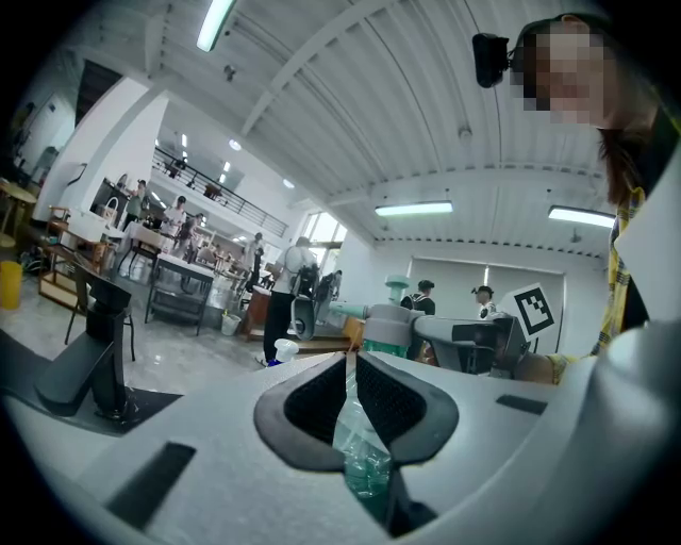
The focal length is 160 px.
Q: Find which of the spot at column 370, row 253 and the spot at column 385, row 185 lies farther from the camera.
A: The more distant is the spot at column 370, row 253.
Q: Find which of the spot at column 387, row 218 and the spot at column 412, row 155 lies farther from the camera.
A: The more distant is the spot at column 387, row 218.
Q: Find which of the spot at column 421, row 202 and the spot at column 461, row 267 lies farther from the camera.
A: The more distant is the spot at column 461, row 267.
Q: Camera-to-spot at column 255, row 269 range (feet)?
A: It's roughly 8.7 feet from the lens.
